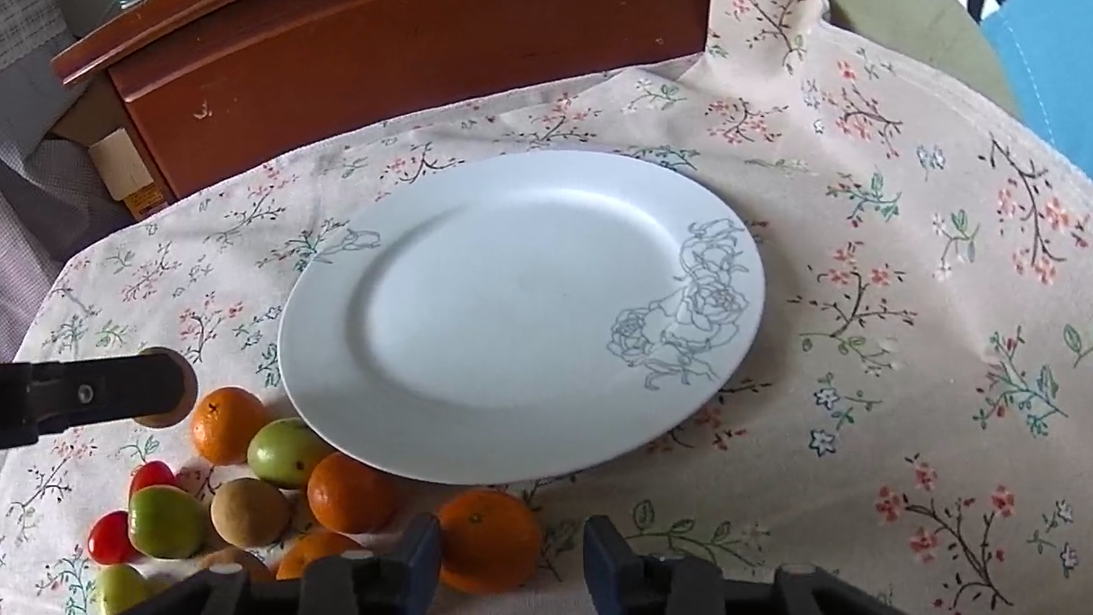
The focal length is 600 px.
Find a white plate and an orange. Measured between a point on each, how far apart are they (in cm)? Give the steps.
White plate: pixel (516, 316), depth: about 24.4 cm
Orange: pixel (489, 528), depth: about 14.3 cm
Difference across the image: about 6.3 cm
Depth difference = 24.4 - 14.3 = 10.1 cm
Distance = sqrt(difference across the image^2 + depth difference^2) = sqrt(6.3^2 + 10.1^2) = 11.9 cm
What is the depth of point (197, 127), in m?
0.362
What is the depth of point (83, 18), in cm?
57.0
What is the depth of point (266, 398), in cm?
25.4
